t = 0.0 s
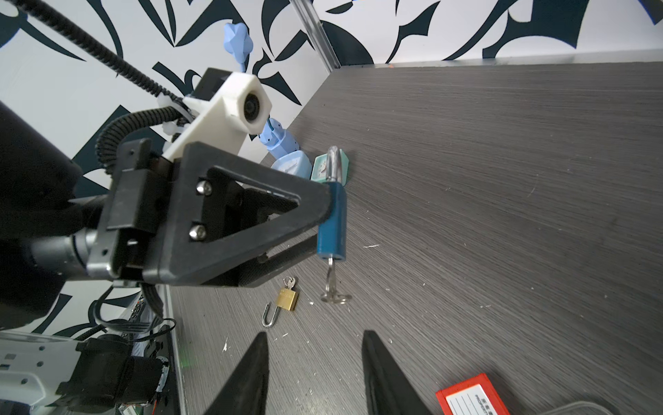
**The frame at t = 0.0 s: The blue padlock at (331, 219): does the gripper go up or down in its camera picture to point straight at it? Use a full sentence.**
From the wrist cam's viewpoint, getting the tool on the blue padlock at (331, 219) means going up.

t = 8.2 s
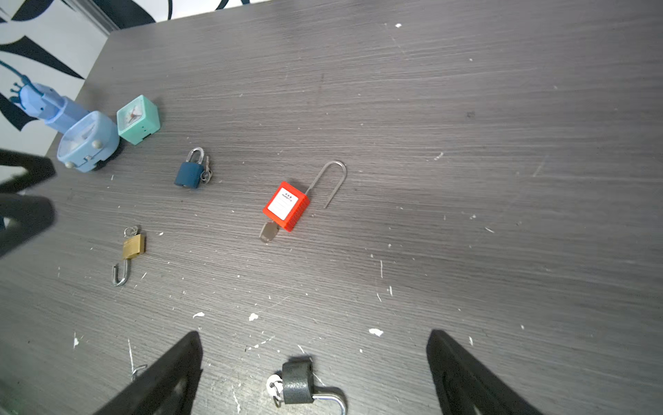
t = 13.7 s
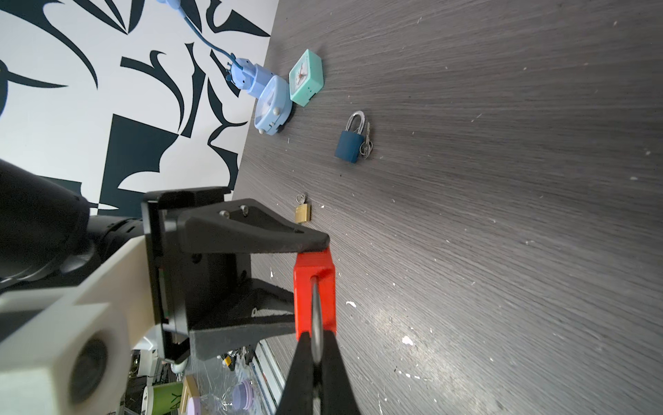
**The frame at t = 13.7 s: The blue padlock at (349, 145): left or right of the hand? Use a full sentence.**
In the photo, the blue padlock at (349, 145) is found to the right of the gripper.

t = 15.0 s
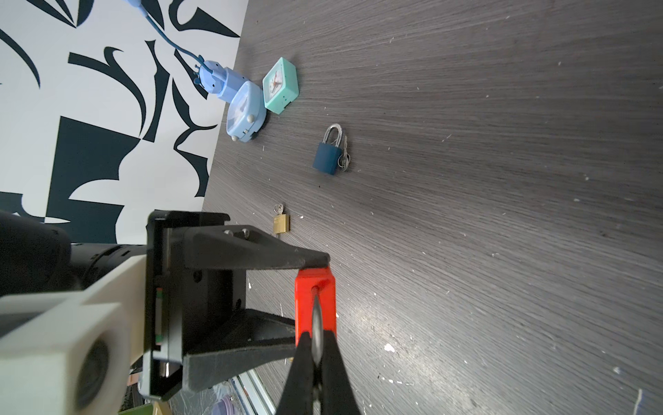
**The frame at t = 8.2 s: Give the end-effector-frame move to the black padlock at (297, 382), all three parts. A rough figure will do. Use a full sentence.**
In the end effector's own frame, reaching the black padlock at (297, 382) takes a move of 17 millimeters left, 151 millimeters down and 68 millimeters forward.

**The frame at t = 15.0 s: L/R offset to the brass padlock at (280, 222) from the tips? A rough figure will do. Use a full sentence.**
To line the gripper up with the brass padlock at (280, 222), it needs to move 55 millimeters left.

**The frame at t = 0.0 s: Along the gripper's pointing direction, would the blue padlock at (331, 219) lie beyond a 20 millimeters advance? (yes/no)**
Yes.

